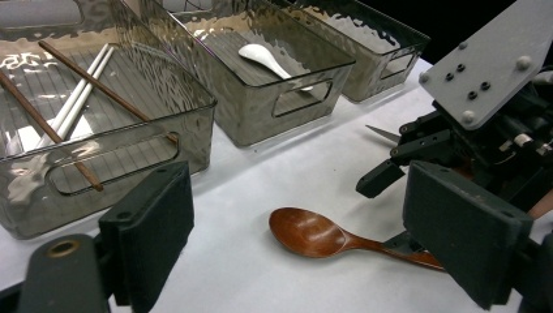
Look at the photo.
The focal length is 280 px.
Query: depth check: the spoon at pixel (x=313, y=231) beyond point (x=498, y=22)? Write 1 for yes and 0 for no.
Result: 1
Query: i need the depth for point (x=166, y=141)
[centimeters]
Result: Roughly 27.8 centimeters from the viewpoint.
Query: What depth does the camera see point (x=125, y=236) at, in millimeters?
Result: 61 millimeters.
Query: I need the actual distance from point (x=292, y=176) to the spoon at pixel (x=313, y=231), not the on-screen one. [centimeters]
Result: It comes to 7.2 centimeters.
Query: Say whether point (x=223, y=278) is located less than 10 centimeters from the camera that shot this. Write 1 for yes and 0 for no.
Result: 0
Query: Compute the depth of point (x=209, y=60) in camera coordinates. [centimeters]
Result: About 27.7 centimeters from the camera.
